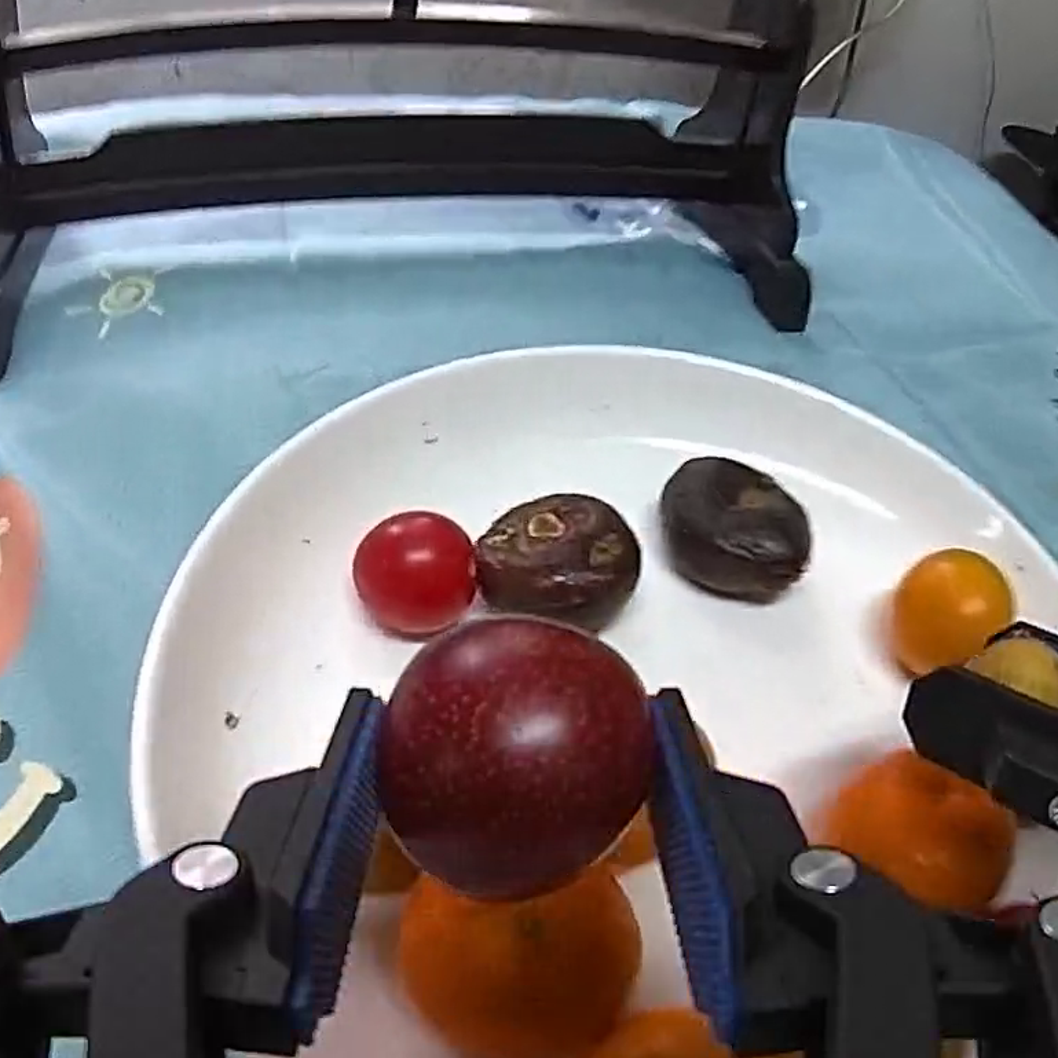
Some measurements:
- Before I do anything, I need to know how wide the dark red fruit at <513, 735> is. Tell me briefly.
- It's about 3.5 cm across.
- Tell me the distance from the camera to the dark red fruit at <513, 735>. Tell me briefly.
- Depth: 9.7 cm.
